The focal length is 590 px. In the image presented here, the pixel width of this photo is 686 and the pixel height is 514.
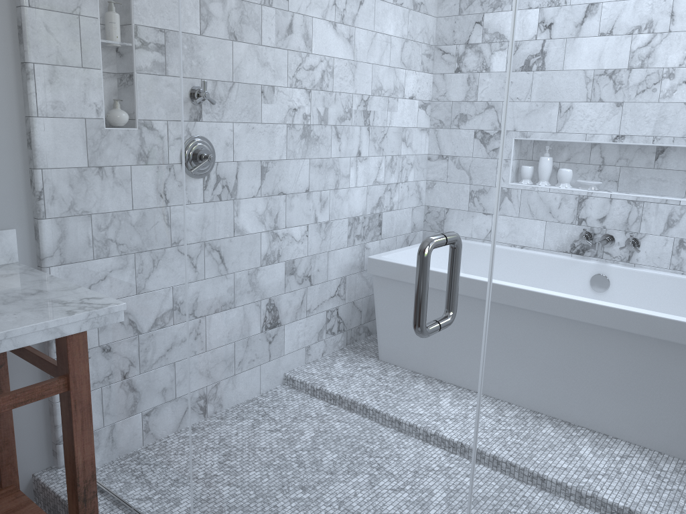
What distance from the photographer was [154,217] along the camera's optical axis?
401cm

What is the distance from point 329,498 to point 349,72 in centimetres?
327

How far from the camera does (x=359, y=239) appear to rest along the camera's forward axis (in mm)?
4558

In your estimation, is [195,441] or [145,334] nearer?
[195,441]

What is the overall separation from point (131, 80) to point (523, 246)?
322 centimetres

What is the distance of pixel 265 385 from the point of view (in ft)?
12.7

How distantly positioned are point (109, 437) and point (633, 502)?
3.13 meters

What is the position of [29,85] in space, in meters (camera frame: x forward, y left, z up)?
(1.83, 0.97, 0.53)

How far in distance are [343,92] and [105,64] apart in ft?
5.90

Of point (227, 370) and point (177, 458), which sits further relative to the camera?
point (227, 370)

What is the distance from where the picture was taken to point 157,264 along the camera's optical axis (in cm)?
391

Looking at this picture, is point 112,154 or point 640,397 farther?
point 112,154

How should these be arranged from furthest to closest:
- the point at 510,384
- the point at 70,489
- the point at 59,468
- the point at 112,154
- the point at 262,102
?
the point at 262,102 > the point at 112,154 > the point at 510,384 > the point at 59,468 > the point at 70,489

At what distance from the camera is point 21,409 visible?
2020 mm

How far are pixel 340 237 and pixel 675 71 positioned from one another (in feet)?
9.58

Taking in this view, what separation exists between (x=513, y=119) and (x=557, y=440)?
106 inches

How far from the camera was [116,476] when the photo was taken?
12.3ft

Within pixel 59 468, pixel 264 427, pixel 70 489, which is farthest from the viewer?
pixel 264 427

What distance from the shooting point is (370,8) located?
16.4 feet

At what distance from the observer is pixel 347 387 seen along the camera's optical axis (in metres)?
3.76

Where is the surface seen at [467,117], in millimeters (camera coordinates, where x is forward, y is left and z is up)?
(5123, -1072, 1205)

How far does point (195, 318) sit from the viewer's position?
382 cm

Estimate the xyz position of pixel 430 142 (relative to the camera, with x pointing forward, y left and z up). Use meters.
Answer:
(5.20, -0.76, 1.00)
